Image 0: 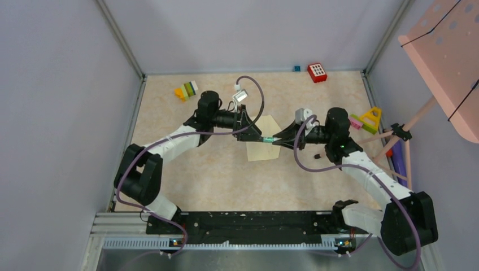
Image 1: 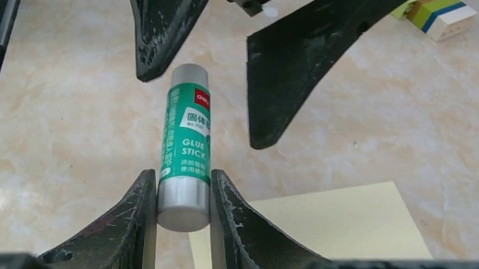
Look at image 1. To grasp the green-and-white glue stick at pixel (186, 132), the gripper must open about two centimetres.
